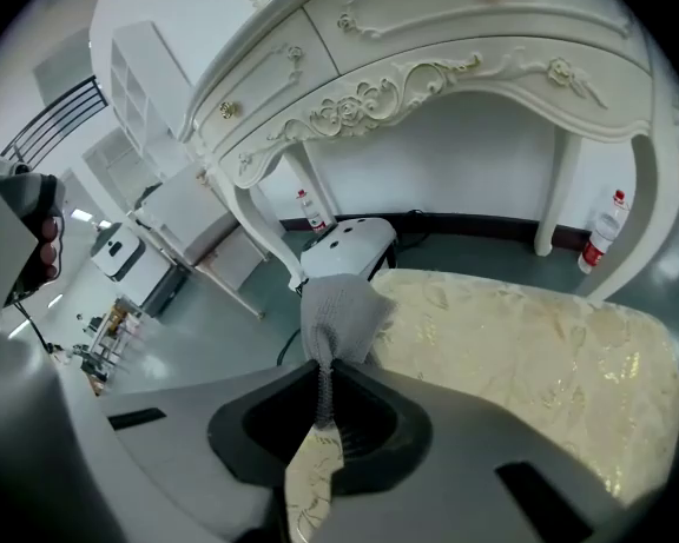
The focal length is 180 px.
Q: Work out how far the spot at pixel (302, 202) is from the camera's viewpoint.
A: 33.1 inches
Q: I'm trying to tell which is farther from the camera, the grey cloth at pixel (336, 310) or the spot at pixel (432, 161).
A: the spot at pixel (432, 161)
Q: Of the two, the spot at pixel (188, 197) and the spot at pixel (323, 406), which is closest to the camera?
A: the spot at pixel (323, 406)
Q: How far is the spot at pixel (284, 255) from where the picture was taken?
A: 25.5 inches
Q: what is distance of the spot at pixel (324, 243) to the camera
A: 21.7 inches
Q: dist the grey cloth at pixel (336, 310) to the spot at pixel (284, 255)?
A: 22.9 inches
